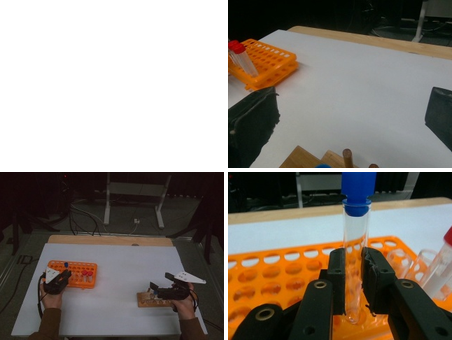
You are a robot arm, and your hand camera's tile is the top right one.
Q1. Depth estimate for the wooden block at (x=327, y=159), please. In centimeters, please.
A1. 20.6

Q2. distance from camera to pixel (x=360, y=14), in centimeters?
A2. 158.5

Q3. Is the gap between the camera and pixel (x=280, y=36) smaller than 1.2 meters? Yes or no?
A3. yes

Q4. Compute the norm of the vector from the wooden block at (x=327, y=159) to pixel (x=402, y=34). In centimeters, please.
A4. 185.7

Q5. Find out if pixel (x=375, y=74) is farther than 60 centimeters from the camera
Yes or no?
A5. no

